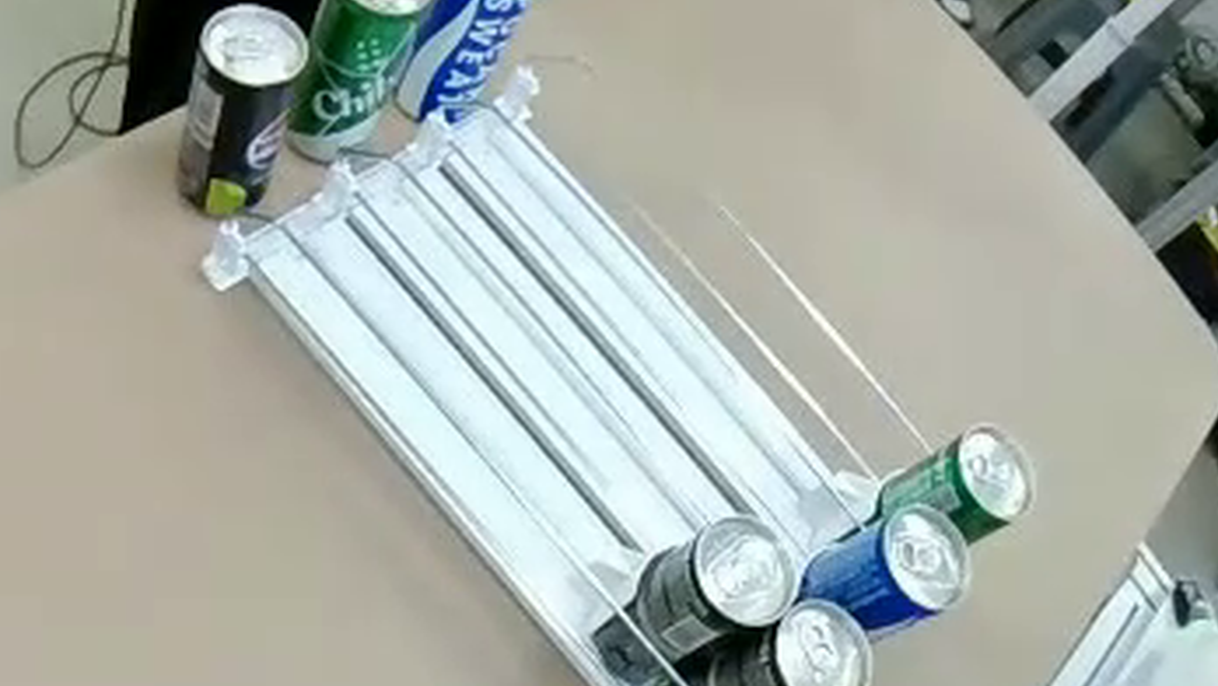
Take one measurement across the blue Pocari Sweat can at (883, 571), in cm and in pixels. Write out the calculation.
Physical size: about 5.1 cm
Opposite edges: (864, 527), (908, 626)
Size in pixels = sqrt((908 - 864)^2 + (626 - 527)^2) = 108 px
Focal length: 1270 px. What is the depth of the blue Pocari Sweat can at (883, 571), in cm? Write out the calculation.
Depth = focal length * physical size / size in pixels = 1270 * 5.1 / 108 = 60.0 cm
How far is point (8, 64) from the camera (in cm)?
171.2
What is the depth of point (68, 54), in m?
1.747
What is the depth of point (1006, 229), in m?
0.894
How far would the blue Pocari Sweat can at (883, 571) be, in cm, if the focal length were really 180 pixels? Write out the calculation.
Depth = focal length * physical size / size in pixels = 180 * 5.1 / 108 = 8.5 cm
